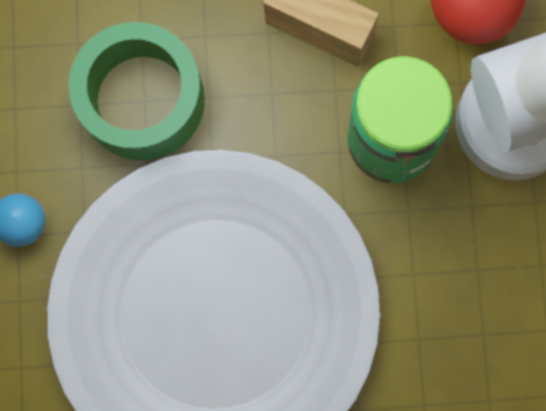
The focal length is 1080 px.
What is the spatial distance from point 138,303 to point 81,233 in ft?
0.241

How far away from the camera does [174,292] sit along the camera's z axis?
89.3 cm

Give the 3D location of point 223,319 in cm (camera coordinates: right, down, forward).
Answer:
(-4.0, 9.4, 88.8)

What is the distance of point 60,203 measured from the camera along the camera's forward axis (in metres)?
0.913

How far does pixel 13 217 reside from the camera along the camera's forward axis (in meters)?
0.868

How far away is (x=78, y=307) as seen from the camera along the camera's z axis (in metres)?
0.884

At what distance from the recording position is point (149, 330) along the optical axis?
34.97 inches

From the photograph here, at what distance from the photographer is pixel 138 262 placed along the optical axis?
35.36 inches

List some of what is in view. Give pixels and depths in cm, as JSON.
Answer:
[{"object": "jar", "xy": [398, 119], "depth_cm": 78.9}, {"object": "ball", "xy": [17, 219], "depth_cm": 86.9}, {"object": "plate", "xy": [212, 315], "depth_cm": 88.9}]

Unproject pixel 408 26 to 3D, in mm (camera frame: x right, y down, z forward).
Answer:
(118, -155, 930)

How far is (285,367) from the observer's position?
880 mm

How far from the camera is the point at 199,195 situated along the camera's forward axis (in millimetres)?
900
